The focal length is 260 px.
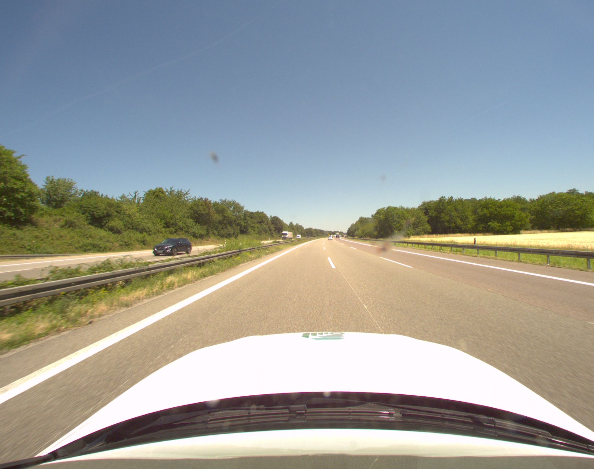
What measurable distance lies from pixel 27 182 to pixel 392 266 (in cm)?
3748

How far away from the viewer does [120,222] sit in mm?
40476

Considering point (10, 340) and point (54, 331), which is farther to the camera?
point (54, 331)

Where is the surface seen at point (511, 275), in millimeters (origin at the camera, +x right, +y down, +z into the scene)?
(8236, 1538, 9296)

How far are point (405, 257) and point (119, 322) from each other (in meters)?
17.2

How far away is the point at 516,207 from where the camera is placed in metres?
71.0

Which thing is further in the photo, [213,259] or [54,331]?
[213,259]

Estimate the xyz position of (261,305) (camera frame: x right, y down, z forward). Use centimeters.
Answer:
(-77, 160, 604)

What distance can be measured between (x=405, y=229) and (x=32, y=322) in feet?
257

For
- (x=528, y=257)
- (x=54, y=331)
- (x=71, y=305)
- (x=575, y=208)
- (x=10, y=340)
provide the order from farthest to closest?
(x=575, y=208) → (x=528, y=257) → (x=71, y=305) → (x=54, y=331) → (x=10, y=340)

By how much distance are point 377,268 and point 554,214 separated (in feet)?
311

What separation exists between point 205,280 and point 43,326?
491 centimetres

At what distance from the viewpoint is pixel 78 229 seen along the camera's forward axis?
34.6 m

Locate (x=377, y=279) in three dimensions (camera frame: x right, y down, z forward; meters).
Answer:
(2.90, 1.59, 9.10)

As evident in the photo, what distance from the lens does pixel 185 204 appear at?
61275 millimetres

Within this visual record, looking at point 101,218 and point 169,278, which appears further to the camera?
point 101,218

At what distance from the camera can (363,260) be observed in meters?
16.4

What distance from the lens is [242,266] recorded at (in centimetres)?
1415

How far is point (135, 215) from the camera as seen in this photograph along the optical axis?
145 feet

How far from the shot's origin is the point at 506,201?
72.4 m

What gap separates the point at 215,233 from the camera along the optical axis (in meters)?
73.3

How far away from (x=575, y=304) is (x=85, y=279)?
36.7 ft

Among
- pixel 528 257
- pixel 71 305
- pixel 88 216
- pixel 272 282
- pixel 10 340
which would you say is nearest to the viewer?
pixel 10 340
